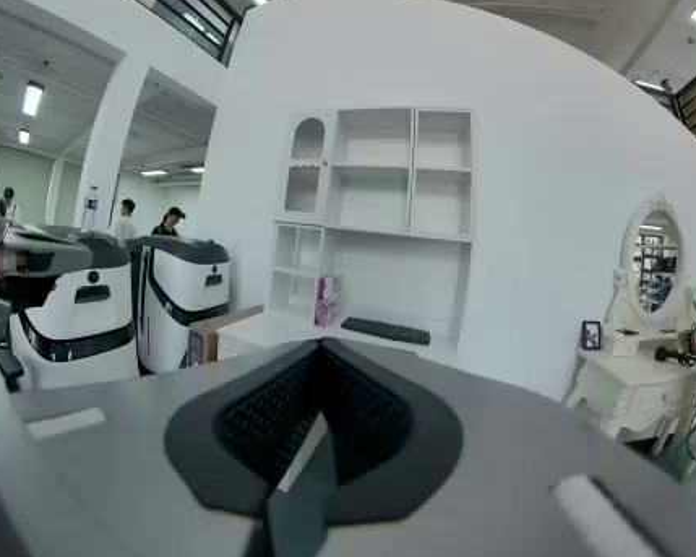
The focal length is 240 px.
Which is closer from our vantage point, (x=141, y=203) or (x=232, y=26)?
(x=232, y=26)

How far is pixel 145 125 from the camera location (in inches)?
91.74

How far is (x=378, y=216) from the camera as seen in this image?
4.425 ft

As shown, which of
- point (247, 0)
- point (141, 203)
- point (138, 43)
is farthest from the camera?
point (141, 203)

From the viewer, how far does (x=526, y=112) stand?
102.2cm

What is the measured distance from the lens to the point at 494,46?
996 millimetres

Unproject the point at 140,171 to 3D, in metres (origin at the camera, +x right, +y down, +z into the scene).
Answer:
(-5.090, -2.383, 4.388)

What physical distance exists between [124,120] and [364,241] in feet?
6.246

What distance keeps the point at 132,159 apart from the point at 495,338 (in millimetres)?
7074

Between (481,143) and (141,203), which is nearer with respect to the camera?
(481,143)

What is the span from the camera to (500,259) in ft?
3.892

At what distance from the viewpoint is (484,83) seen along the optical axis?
3.483 feet

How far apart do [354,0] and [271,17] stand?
0.888 meters

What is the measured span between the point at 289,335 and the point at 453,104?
1519 millimetres

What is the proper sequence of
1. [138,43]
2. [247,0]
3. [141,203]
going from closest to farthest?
[138,43] → [247,0] → [141,203]

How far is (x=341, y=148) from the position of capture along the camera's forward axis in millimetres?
1229

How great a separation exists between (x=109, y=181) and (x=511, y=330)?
2.666m

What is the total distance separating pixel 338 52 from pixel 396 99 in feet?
2.125

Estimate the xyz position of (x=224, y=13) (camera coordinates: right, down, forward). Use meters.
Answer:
(-1.307, -2.762, 1.461)

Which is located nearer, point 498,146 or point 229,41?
point 498,146

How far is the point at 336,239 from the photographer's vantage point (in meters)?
1.378

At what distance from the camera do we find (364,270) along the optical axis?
4.747ft

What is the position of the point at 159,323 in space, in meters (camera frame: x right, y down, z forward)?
(-1.088, 0.316, 1.235)
